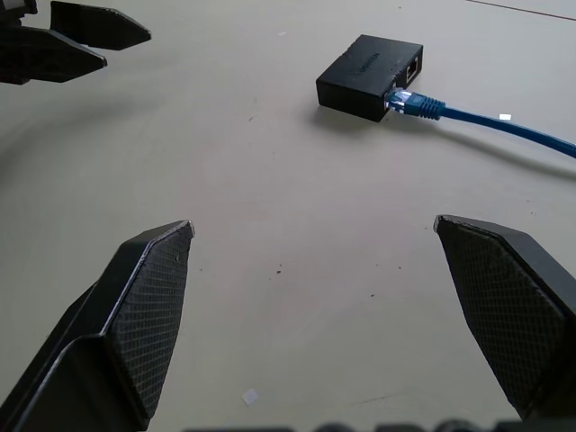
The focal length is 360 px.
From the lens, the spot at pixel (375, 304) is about 143 millimetres away.
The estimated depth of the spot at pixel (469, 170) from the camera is 184 millimetres.
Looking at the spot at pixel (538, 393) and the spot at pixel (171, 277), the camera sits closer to the spot at pixel (538, 393).
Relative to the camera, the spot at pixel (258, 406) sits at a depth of 135 millimetres.
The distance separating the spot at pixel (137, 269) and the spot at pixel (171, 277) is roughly 15 millimetres.
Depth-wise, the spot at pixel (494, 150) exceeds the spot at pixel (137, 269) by 120 millimetres.
